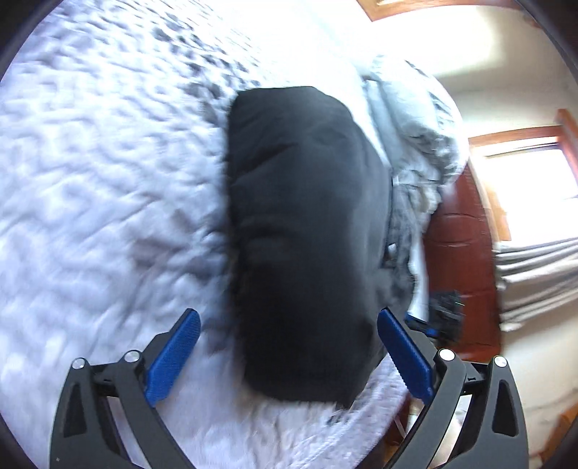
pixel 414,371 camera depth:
7.0 cm.
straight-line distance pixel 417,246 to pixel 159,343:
122.7 cm.
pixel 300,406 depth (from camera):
18.5 cm.
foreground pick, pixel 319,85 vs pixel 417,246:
Pixel 319,85.
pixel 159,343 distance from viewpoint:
7.5 cm.
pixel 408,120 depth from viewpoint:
74.1 cm.
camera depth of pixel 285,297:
12.4 cm.
